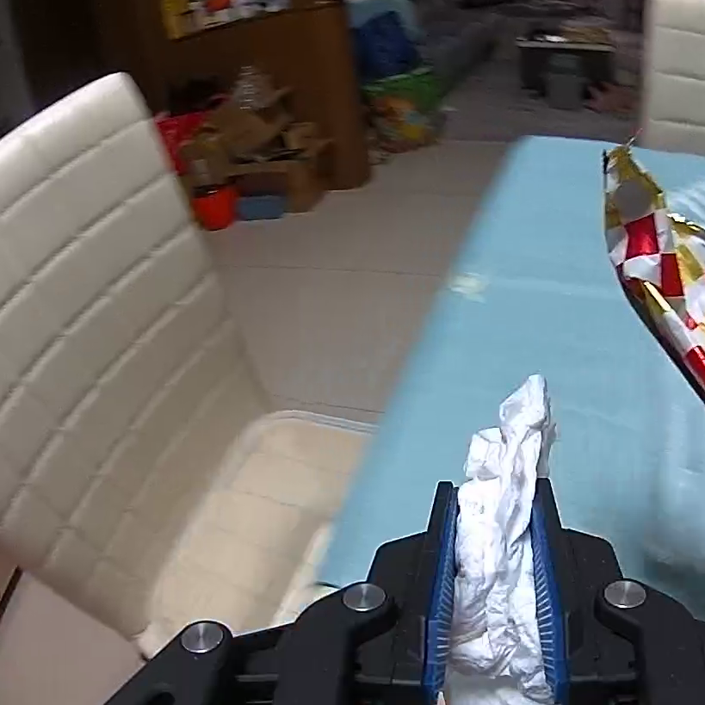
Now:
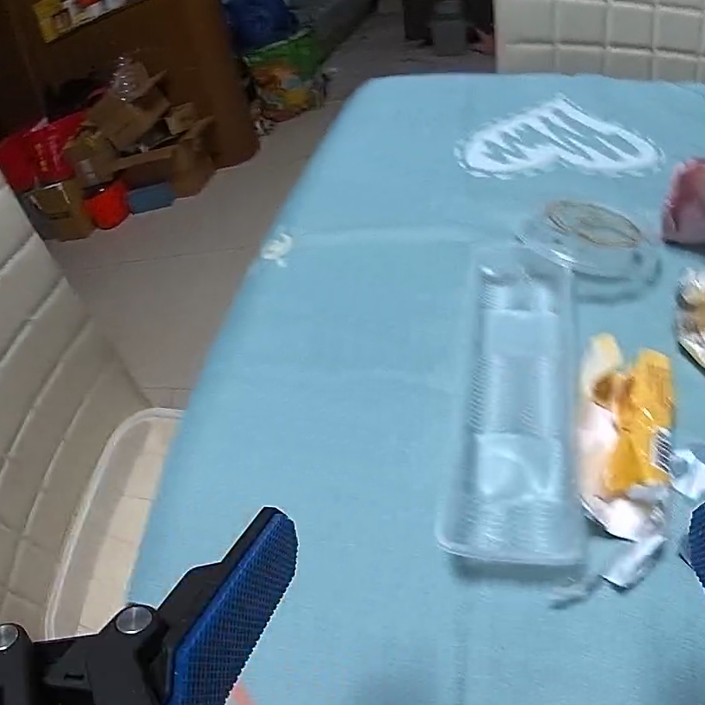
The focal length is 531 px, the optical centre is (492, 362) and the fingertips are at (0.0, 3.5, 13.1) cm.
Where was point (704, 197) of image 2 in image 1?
out of view
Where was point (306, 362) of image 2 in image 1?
[496, 389]
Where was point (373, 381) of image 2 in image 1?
[569, 413]
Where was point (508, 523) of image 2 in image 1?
[689, 540]
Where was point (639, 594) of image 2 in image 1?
out of view
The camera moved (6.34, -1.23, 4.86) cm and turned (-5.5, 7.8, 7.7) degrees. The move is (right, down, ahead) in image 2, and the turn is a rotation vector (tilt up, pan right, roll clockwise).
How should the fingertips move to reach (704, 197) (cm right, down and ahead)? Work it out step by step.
In image 1: out of view, so can't triangulate
Estimated depth ≈ 27.8 cm
Right of the camera ≈ 12.2 cm
Down from the camera ≈ -9.5 cm
From the fingertips = (right, down, depth) - fingertips = (12.2, -9.5, 27.8) - (0.0, 3.5, 13.1) = (12.2, -13.0, 14.7) cm
Between the fingers? no
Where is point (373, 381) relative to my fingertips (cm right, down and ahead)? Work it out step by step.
In image 1: (569, 413)
Lens distortion: small
Corrected for the turn = (569, 413) rotated by (5.5, -7.8, -7.7) degrees = (499, 356)
Parallax in x = 499 - 373 = 126 px
Pixels from centre = 499 - 492 = 7 px
Depth = (focal length × move right - pixels from centre × move ahead) / parallax = (531 × 6.34 - 7 × 4.86) / 126 = (3366.54 - 34.02) / 126 = 3332.52 / 126 = 26.4 cm
Right of the camera ≈ -6.1 cm
Down from the camera ≈ 1.0 cm
From the fingertips = (right, down, depth) - fingertips = (-6.1, 1.0, 26.4) - (0.0, 3.5, 13.1) = (-6.1, -2.5, 13.3) cm
Between the fingers? no
